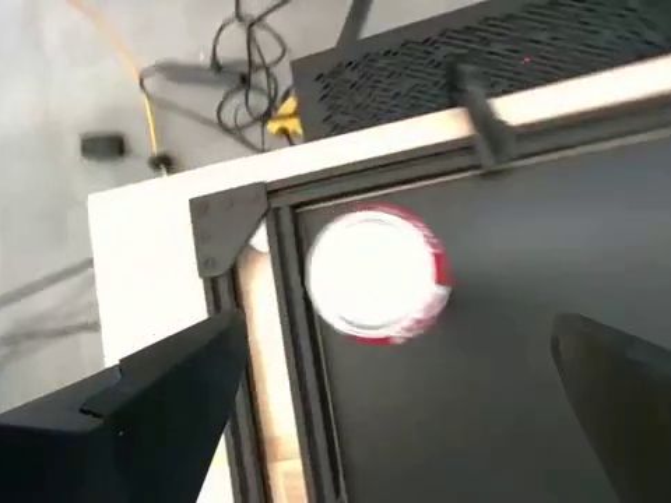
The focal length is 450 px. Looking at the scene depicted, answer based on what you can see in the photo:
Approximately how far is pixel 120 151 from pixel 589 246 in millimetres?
1361

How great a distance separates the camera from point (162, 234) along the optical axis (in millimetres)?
352

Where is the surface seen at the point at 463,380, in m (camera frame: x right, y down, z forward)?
(0.085, 0.086, 0.294)

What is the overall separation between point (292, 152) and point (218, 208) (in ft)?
0.22

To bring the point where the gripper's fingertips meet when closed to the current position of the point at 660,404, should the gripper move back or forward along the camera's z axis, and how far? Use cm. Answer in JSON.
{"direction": "back", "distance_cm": 3.9}

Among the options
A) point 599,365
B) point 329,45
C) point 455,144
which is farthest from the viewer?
point 329,45

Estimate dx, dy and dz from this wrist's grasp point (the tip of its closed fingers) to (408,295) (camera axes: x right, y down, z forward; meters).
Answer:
(0.016, -0.001, 0.086)

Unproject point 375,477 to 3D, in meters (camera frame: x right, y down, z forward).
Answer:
(0.027, 0.154, 0.305)

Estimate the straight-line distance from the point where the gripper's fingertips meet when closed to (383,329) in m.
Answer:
0.09

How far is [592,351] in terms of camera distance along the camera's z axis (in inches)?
3.44

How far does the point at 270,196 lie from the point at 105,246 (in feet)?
0.49

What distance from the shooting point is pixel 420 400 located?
30.1 cm

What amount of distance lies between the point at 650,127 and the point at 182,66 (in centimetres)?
135.4

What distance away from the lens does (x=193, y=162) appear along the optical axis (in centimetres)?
130.8

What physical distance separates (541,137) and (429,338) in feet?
0.49

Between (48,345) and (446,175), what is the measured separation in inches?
54.69

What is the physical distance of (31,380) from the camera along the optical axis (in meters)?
1.32

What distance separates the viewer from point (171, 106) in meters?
1.35

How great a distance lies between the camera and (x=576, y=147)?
27.9 centimetres

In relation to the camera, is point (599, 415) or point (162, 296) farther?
point (162, 296)

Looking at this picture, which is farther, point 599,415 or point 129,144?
point 129,144

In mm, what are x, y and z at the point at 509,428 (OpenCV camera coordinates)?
(113, 115, 285)

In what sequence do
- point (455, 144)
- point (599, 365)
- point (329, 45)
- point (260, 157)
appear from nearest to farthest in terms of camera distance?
point (599, 365) → point (455, 144) → point (260, 157) → point (329, 45)

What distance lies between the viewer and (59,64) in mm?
1449

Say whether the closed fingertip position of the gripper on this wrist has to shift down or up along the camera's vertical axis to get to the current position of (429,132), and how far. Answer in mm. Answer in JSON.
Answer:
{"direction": "up", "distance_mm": 100}

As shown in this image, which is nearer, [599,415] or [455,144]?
[599,415]

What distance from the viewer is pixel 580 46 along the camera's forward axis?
0.54 m
